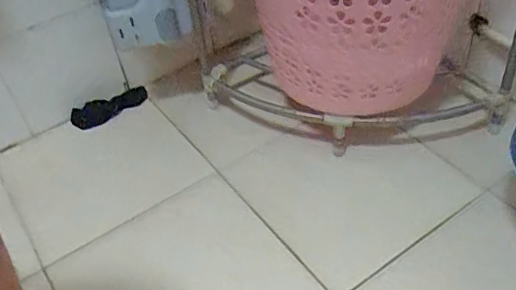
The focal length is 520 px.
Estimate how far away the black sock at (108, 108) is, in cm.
101.5
